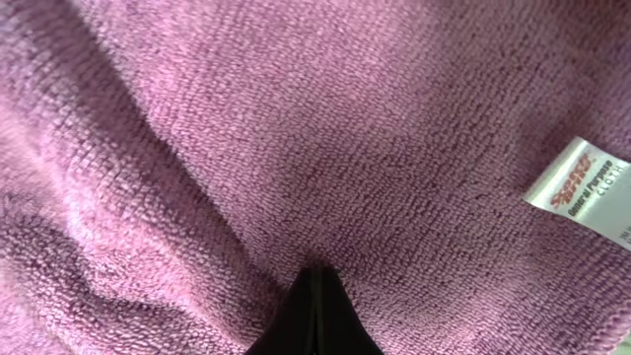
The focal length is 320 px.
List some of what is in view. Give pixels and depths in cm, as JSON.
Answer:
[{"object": "white label", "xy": [582, 187], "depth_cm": 8.1}, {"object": "cloth", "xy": [297, 129], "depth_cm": 8.1}]

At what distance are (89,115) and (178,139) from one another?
2.2 centimetres

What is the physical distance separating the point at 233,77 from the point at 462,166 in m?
0.063

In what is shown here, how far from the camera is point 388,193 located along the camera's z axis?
0.085 metres

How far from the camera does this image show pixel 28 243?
0.277 feet

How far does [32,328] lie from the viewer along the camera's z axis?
9.0 centimetres

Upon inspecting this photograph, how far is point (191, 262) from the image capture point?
8.5 centimetres

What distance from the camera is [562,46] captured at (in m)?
0.077

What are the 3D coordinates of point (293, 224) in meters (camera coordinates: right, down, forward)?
(-0.005, 0.013, 0.086)

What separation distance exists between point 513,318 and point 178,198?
10.2 cm

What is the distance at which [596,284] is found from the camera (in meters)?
0.089

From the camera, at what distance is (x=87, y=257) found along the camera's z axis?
0.086 metres

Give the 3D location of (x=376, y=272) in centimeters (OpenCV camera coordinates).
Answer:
(1.8, 2.7, 8.9)

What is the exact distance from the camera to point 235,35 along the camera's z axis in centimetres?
7.5

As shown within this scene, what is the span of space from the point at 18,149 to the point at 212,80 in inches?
2.09
